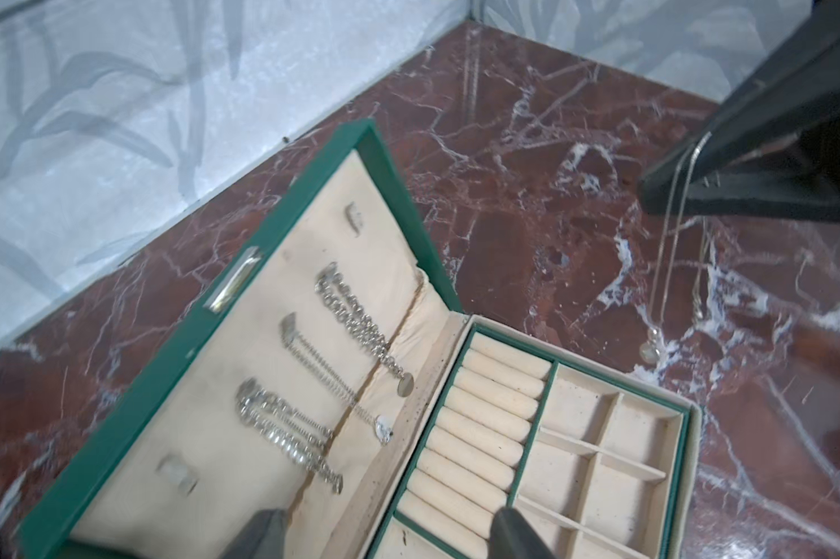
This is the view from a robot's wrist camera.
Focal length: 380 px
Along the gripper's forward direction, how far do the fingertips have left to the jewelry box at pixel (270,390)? 10.5 cm
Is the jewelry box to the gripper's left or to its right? left
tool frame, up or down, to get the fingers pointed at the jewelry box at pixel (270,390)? down
